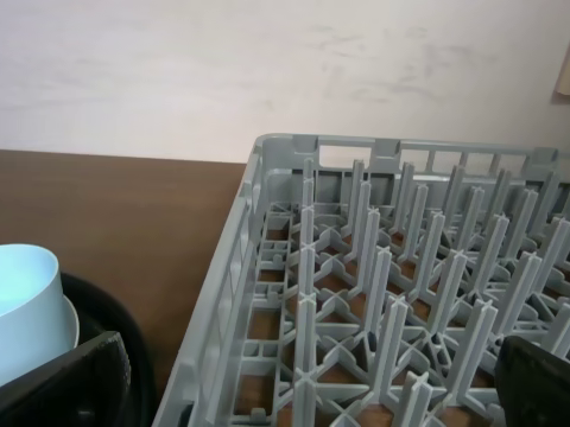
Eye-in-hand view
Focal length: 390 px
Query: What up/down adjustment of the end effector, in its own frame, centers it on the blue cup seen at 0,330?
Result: Down 7.0 centimeters
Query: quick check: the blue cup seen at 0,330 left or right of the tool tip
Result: Left
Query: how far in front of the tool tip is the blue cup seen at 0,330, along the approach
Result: 8.5 centimeters
